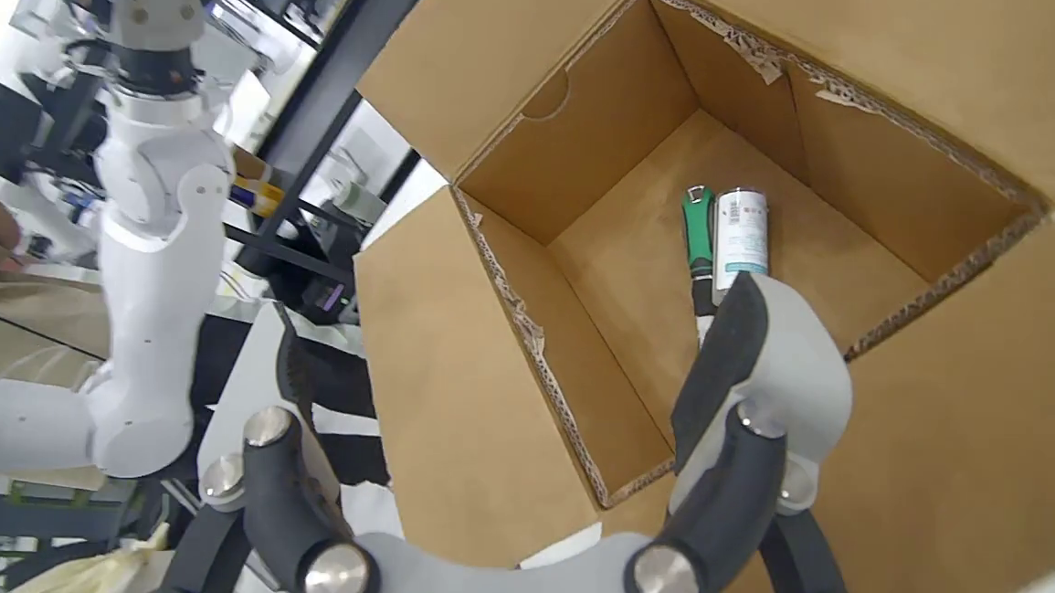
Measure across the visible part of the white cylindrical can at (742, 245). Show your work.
Physical size ≈ 4.0 cm
Endpoints: (715, 244), (767, 246)
Size in pixels = sqrt((767 - 715)^2 + (246 - 244)^2) = 52 px
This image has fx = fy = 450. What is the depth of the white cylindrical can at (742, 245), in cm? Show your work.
Depth = focal length * physical size / size in pixels = 450 * 4.0 / 52 = 34.6 cm
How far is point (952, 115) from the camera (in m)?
0.182
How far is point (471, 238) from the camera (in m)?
0.359
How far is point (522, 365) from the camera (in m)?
0.282
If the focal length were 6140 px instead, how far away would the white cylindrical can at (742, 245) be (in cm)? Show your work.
Depth = focal length * physical size / size in pixels = 6140 * 4.0 / 52 = 472.3 cm
